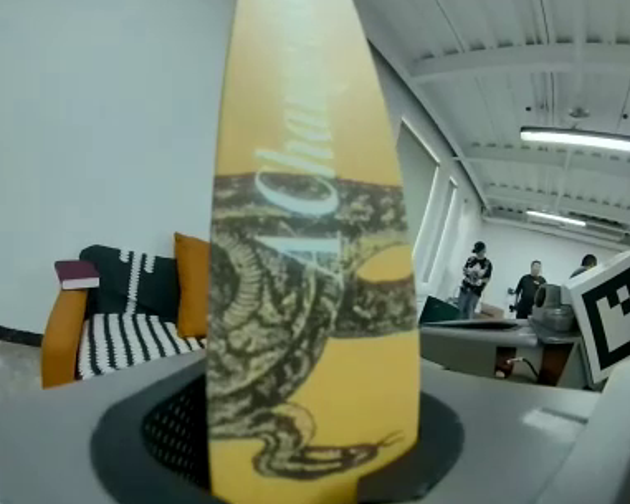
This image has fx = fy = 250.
Quick one: depth of pixel column 435, row 50? Give it in metres. Return JSON. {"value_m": 1.75}
Where along the depth axis is pixel column 372, row 184, counting from the camera? Give it in metres. Return JSON. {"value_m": 0.07}
Pixel column 429, row 48 is how far from the camera? Give it in metres. Return JSON. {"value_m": 1.76}
How far is pixel column 435, row 50 away from pixel column 372, row 184? Give it in metres. Return JSON. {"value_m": 2.66}
